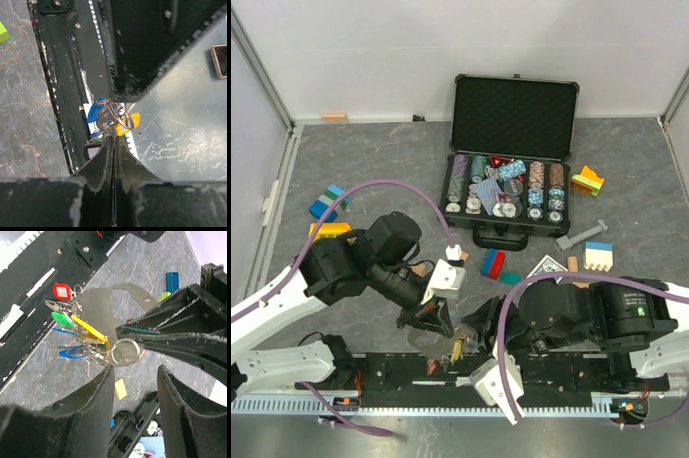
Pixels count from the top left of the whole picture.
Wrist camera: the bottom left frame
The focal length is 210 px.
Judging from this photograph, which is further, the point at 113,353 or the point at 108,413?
the point at 113,353

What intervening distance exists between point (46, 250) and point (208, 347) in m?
0.34

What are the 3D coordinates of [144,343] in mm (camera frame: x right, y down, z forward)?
(28, -1, 176)

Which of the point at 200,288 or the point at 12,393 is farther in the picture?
the point at 12,393

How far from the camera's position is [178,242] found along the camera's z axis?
1.916 ft

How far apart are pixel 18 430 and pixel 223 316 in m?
0.15

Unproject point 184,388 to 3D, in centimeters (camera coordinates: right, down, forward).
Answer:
(3.4, 2.1, 9.5)

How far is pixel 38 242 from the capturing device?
0.36 meters

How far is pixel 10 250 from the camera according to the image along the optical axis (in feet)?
1.13

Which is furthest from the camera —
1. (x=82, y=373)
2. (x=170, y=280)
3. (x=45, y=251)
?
(x=170, y=280)

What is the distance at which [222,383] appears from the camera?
0.15m

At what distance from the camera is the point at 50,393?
41.5 cm

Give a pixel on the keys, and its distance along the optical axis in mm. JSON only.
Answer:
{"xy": [75, 325], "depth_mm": 214}

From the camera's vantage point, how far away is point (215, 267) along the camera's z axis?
0.523 feet

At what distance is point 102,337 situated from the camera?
192mm

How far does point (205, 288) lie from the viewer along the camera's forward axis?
0.560ft

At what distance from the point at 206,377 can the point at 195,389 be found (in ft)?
0.25

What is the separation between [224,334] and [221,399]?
2.648 ft
